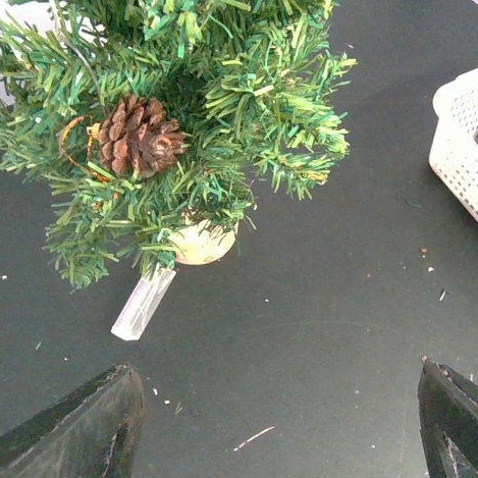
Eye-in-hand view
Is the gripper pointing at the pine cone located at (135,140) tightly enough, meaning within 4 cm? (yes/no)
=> No
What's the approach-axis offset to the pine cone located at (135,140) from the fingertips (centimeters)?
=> 12.6 cm
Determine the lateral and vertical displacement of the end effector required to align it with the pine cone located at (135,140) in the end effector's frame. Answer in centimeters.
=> 7.4 cm to the left, then 3.4 cm up
